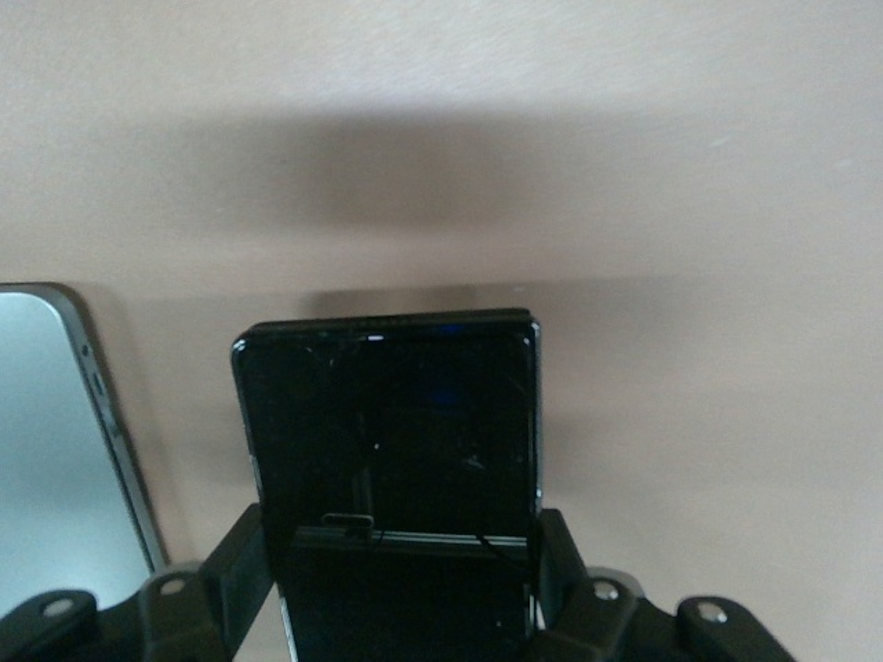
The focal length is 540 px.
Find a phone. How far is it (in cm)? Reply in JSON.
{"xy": [393, 426], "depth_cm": 12.8}
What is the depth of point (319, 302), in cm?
16.4
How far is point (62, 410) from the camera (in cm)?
17.0
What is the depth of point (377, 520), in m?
0.14
